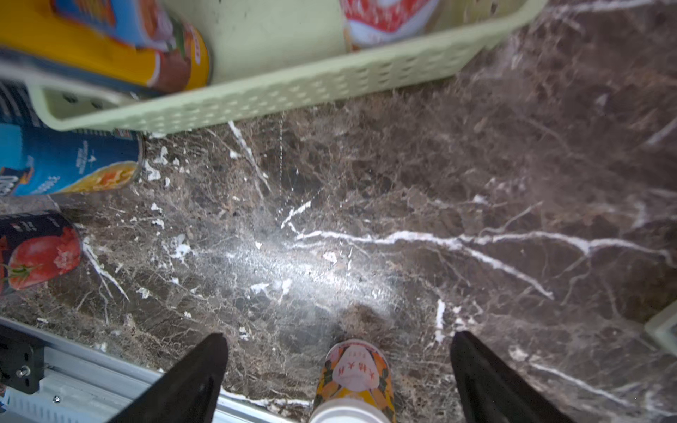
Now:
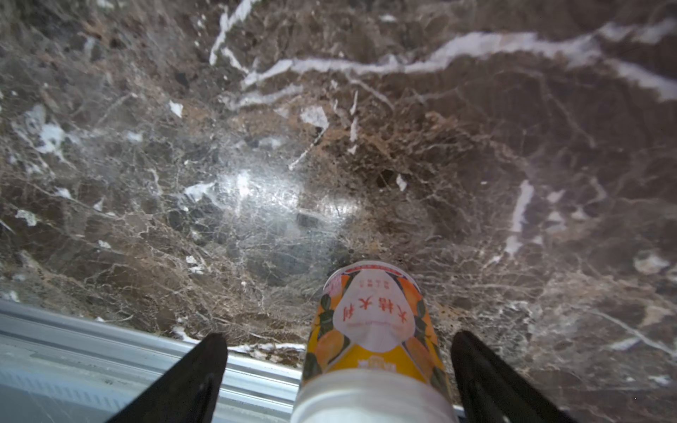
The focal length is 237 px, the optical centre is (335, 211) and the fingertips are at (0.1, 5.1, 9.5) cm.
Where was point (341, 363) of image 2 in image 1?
[336, 396]
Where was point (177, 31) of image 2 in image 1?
[267, 213]
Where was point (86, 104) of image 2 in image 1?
[209, 237]
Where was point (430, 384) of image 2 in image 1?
[380, 411]
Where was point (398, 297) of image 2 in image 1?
[370, 364]
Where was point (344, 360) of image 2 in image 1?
[337, 395]
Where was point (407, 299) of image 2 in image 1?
[376, 366]
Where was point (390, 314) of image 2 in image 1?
[364, 373]
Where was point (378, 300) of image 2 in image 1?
[358, 364]
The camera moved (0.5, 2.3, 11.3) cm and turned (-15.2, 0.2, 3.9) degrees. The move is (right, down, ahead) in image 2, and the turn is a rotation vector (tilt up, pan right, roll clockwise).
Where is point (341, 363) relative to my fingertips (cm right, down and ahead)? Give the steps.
Match in image 1: (336, 396)
Lens distortion: small, but non-square pixels can throw off triangulation
Depth ≈ 8.9 cm
Right of the camera ≈ 0.2 cm
Down from the camera ≈ 5.3 cm
From the fingertips = (right, down, depth) - fingertips = (0.2, 5.3, 8.9) - (0.1, 5.1, 9.5) = (0.1, 0.2, -0.6) cm
Between the fingers? yes
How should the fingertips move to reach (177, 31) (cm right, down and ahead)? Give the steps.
Match in image 1: (267, 213)
Lens distortion: small, but non-square pixels can throw off triangulation
Depth ≈ 10.9 cm
Right of the camera ≈ -7.3 cm
Down from the camera ≈ -7.7 cm
From the fingertips = (right, down, depth) - fingertips = (-7.3, -7.7, 10.9) - (0.1, 5.1, 9.5) = (-7.4, -12.8, 1.4) cm
Between the fingers? no
